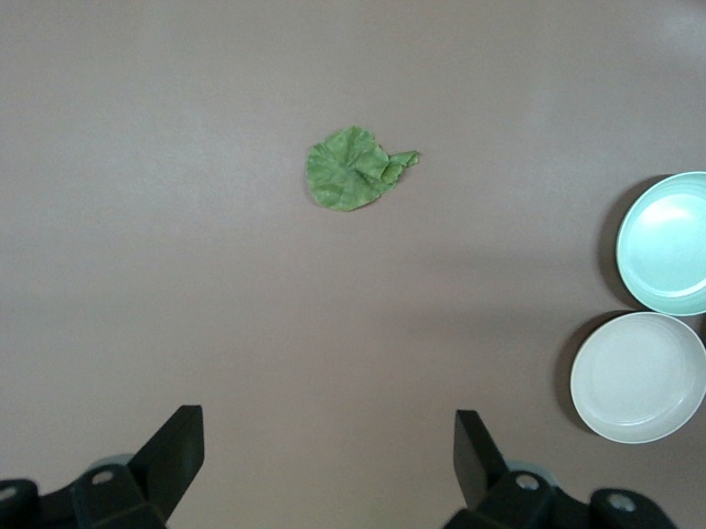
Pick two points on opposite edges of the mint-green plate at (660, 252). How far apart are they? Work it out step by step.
True size: about 18.0 cm
Edges: (661, 182), (661, 312)
Apparent size = 312 - 182 = 130 px
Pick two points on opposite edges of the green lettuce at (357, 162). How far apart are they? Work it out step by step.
True size: about 10.3 cm
Edges: (338, 131), (379, 197)
Apparent size = sqrt((379 - 338)^2 + (197 - 131)^2) = 78 px
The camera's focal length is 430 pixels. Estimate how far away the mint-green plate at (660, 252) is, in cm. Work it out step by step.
Depth = focal length * true size / apparent size = 430 * 18.0 / 130 = 59.5 cm
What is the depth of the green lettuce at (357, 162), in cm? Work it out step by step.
Depth = focal length * true size / apparent size = 430 * 10.3 / 78 = 56.8 cm
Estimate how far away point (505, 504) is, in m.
0.097
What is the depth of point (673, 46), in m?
0.567
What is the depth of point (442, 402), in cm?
63.3
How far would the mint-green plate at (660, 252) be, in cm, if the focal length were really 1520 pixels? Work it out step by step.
Depth = focal length * true size / apparent size = 1520 * 18.0 / 130 = 210.5 cm
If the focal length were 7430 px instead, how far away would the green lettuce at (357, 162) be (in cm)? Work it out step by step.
Depth = focal length * true size / apparent size = 7430 * 10.3 / 78 = 981.1 cm
